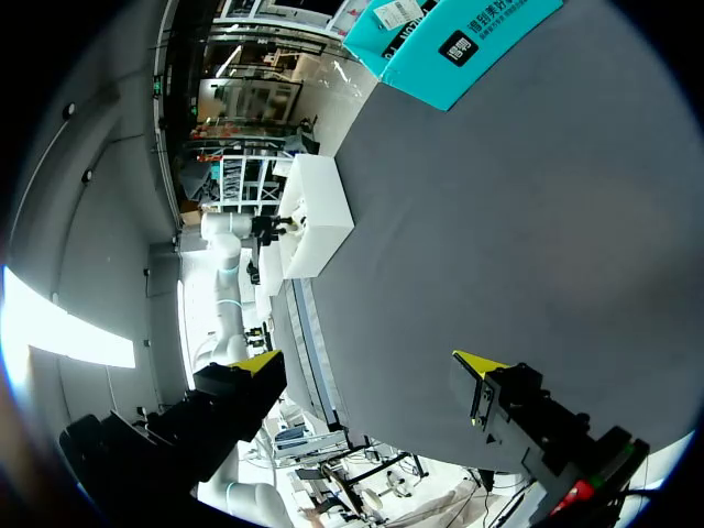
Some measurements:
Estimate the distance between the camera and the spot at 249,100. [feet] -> 11.8 ft
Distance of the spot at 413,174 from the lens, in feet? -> 1.5 ft
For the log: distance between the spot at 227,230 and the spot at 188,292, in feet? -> 14.9 ft
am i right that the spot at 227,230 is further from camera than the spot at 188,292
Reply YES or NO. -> NO
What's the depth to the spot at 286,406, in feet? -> 12.4 ft
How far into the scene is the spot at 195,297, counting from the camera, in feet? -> 12.5 ft
